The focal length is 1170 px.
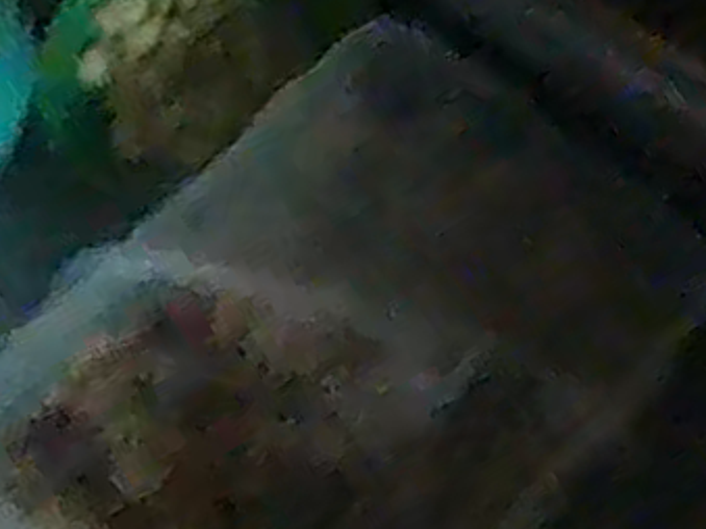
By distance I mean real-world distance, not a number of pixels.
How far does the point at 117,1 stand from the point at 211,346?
22.1 centimetres

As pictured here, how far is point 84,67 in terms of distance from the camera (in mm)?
659

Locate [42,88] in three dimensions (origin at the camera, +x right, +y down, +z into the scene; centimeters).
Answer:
(-16.0, -9.2, 65.1)

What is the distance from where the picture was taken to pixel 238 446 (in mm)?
533

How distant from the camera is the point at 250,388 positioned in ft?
1.761

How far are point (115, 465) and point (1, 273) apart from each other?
0.622 ft

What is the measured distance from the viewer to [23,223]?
66.7 cm

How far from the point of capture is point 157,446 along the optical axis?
53.0 cm

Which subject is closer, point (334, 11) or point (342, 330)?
point (342, 330)

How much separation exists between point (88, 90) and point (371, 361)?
0.770ft

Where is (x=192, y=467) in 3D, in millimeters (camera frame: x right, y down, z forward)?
(-69, 90, 530)

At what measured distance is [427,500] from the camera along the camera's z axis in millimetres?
534

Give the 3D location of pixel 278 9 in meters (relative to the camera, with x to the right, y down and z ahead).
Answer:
(-0.039, -0.137, 0.651)

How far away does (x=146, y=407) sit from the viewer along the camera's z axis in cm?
53.3

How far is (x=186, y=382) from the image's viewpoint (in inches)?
21.13

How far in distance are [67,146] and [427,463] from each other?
269 mm

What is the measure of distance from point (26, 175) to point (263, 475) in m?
0.232

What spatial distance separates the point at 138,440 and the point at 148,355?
1.48 inches

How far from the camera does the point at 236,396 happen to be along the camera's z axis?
0.537m

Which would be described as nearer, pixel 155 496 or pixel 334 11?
pixel 155 496
